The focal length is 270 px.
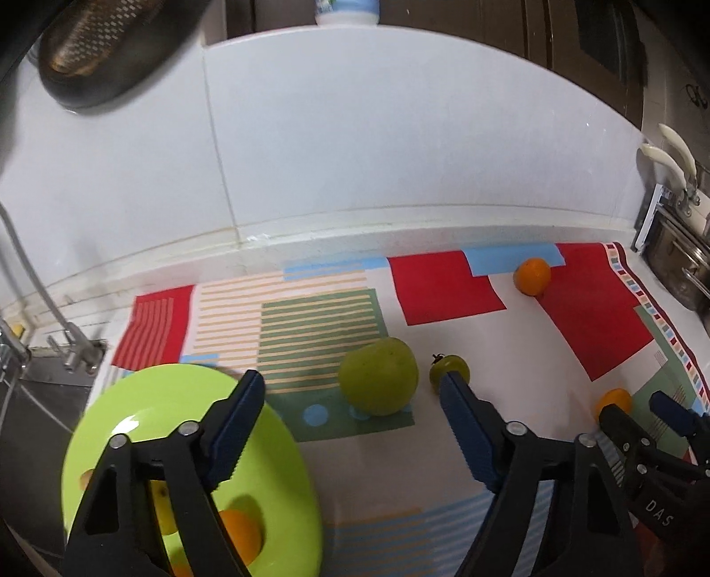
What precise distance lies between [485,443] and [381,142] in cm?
24.4

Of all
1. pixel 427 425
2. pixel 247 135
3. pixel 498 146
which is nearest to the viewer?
pixel 427 425

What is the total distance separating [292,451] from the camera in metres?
0.136

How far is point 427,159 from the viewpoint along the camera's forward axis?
0.236 m

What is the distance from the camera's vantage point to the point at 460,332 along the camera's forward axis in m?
0.222

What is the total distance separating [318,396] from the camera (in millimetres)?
184

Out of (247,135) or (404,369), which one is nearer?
(404,369)

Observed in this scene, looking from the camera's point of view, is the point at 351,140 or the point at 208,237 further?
the point at 208,237

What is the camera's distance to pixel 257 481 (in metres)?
0.127

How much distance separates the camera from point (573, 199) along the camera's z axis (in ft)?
0.914

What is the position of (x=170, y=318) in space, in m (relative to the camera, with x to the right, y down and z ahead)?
(-0.187, 0.017, 0.237)

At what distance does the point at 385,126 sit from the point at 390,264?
137 millimetres

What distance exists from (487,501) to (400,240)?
0.246 metres

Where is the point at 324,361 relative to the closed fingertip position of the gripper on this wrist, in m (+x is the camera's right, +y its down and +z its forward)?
(-0.021, 0.011, 0.075)

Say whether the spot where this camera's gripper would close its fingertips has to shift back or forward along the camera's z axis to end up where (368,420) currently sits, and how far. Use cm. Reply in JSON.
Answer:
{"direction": "forward", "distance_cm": 3.8}

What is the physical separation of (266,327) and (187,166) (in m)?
0.173

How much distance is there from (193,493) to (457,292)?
0.844ft

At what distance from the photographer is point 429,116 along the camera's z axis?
20.4 cm

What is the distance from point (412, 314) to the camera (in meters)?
0.238

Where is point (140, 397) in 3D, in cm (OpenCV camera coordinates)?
(-17.0, 7.7, 16.0)

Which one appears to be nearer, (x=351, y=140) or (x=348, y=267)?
(x=351, y=140)

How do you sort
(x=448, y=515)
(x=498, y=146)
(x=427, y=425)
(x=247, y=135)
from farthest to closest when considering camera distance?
(x=498, y=146) → (x=247, y=135) → (x=427, y=425) → (x=448, y=515)

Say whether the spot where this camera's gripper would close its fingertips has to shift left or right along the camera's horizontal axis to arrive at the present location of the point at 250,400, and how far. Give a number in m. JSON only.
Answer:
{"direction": "left", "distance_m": 0.038}

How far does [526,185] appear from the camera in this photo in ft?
0.863

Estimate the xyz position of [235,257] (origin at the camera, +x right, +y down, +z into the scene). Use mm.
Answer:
(-119, -46, 260)

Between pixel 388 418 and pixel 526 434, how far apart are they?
115 millimetres

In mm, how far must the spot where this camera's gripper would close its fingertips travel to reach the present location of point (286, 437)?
59
